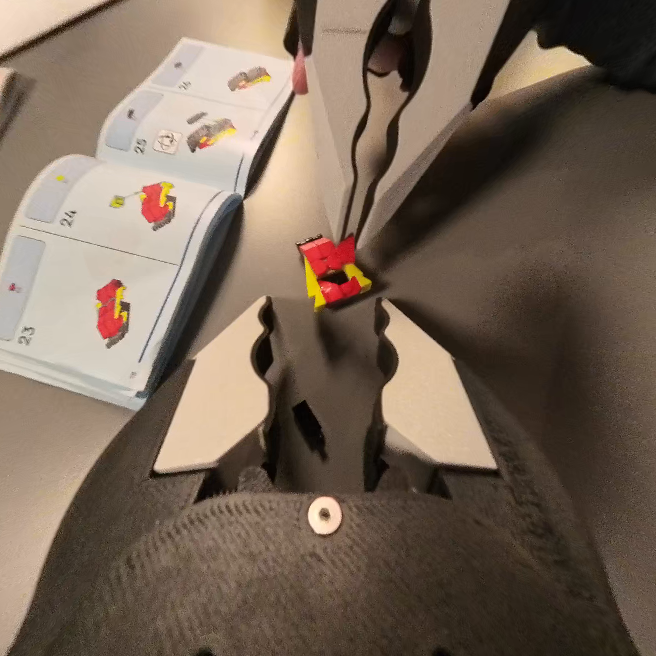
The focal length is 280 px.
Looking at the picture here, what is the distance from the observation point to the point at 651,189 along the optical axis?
0.187 metres

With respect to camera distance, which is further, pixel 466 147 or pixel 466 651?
pixel 466 147

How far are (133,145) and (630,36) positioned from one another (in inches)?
12.88

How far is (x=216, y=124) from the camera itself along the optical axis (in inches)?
7.27

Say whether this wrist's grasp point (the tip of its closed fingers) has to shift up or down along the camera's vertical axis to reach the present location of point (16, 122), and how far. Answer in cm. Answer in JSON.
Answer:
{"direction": "up", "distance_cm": 12.7}

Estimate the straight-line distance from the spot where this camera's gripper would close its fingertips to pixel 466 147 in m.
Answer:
0.155

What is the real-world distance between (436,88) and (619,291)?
16.4cm

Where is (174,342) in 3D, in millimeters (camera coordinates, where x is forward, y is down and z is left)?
(145, 8, 81)

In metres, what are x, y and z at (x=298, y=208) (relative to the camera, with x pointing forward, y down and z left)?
(0.176, -0.077, 0.019)

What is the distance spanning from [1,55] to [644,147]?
0.481m

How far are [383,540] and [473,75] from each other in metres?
0.139

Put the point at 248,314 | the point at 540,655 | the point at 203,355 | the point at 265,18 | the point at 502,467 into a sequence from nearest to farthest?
1. the point at 540,655
2. the point at 502,467
3. the point at 203,355
4. the point at 248,314
5. the point at 265,18

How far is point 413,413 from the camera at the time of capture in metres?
0.074

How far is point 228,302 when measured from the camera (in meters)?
0.156

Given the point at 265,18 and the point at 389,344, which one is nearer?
the point at 389,344

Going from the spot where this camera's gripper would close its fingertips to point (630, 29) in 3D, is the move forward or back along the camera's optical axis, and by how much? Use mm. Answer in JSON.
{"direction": "forward", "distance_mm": 21}

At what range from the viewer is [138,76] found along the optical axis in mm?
207

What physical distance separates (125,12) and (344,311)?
12.49 inches

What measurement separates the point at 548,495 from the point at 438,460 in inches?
0.85

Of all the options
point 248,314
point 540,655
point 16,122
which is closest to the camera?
point 540,655

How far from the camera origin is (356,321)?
155 millimetres

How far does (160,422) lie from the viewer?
0.071 metres

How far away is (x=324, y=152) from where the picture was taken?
0.108 metres

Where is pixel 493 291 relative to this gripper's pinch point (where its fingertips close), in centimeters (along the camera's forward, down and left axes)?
(1.0, -0.7, -9.7)

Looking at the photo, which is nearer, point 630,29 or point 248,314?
point 248,314

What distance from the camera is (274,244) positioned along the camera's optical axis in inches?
6.61

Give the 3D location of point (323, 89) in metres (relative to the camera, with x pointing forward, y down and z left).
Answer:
(0.098, -0.085, 0.002)
